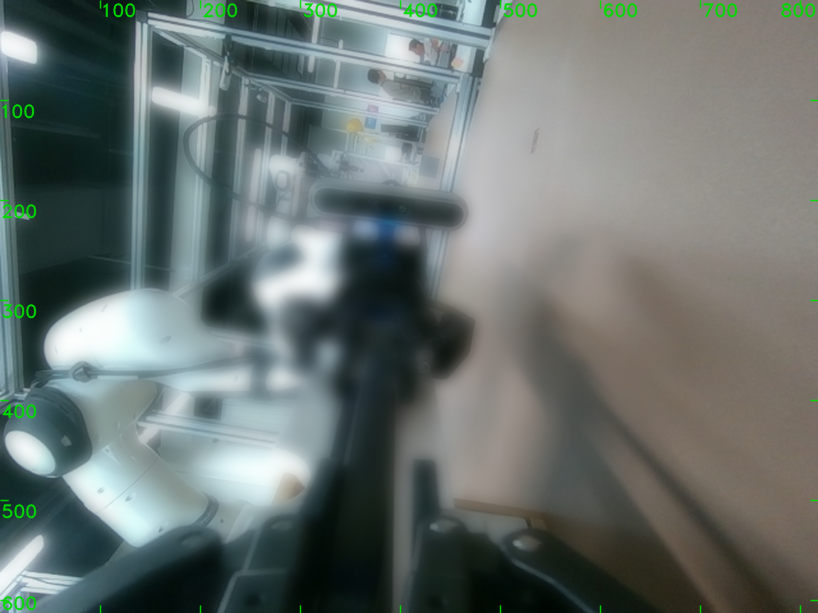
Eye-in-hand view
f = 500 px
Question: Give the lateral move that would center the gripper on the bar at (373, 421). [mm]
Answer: 4 mm left

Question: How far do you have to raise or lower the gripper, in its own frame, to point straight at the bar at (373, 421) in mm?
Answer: 12 mm up

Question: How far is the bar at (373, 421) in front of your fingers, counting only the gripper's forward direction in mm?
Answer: 29 mm

